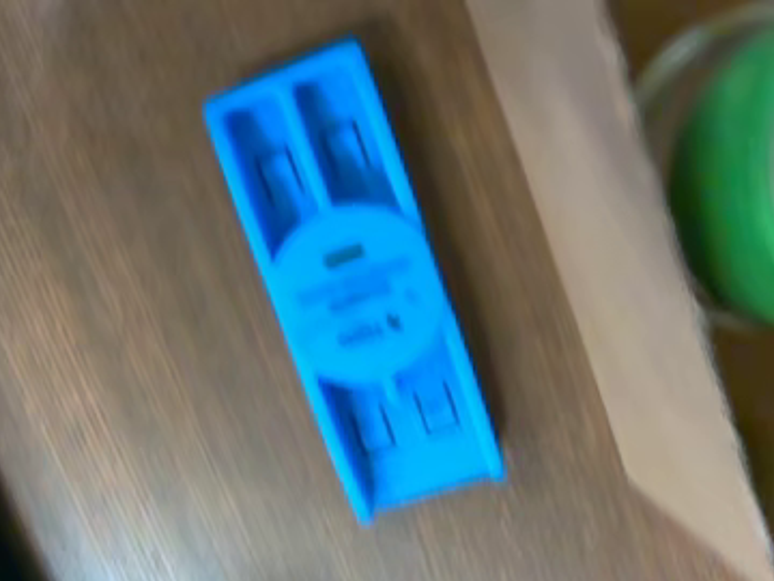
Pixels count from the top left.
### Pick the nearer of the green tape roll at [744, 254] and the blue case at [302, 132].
The green tape roll

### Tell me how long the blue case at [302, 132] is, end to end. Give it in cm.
14.7 cm

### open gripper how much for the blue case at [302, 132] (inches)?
2.0 in

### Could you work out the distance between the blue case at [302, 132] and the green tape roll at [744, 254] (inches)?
5.0 in

